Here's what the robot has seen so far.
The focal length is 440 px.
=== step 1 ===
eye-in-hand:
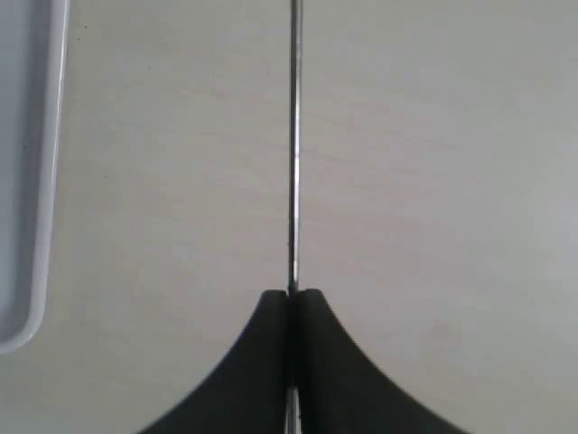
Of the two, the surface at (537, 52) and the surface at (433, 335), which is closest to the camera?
surface at (537, 52)
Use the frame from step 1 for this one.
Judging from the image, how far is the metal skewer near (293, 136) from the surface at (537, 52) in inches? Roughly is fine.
5
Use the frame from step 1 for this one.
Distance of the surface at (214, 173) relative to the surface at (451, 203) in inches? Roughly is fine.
5
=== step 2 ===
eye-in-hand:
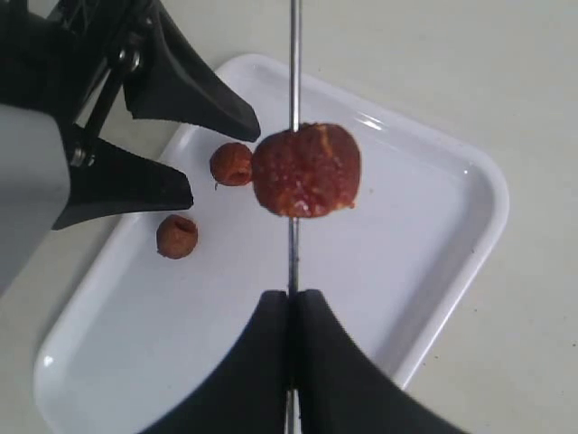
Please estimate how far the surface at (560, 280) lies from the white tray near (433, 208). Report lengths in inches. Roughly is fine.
2
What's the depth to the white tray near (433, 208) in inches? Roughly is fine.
9
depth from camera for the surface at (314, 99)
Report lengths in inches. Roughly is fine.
10
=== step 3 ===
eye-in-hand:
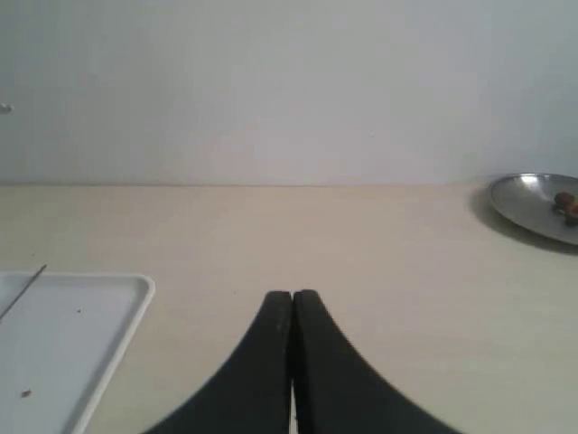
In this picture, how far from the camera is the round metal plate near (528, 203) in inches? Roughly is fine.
24
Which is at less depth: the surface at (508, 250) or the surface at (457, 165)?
surface at (508, 250)
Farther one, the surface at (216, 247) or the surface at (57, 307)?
surface at (216, 247)
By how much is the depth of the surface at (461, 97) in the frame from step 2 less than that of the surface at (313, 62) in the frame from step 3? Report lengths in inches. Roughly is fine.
14
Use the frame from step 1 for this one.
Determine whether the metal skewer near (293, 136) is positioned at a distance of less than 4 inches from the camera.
No
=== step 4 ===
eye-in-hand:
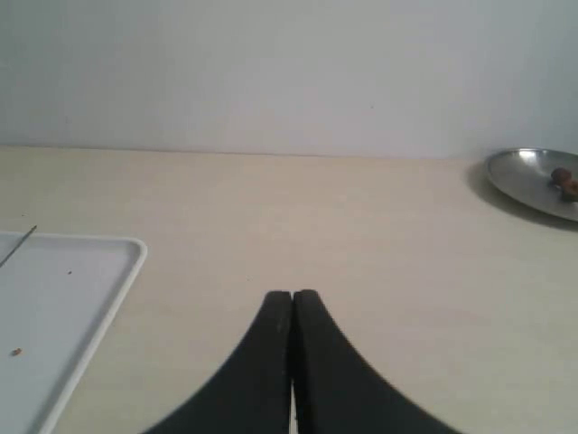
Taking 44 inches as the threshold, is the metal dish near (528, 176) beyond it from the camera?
No
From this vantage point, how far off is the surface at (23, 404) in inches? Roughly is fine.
12
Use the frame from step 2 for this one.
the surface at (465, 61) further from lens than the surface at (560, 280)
Yes
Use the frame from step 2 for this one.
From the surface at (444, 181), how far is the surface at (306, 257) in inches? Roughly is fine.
3
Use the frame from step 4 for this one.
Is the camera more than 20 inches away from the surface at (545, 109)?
Yes
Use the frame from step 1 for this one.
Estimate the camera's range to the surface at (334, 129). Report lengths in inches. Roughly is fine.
8
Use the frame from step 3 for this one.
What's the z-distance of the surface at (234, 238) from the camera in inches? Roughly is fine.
22
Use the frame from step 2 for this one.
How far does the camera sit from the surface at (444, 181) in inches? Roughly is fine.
9
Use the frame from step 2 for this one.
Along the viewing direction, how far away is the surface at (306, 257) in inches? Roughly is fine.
9
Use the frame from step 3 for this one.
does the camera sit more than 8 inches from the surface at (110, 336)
Yes
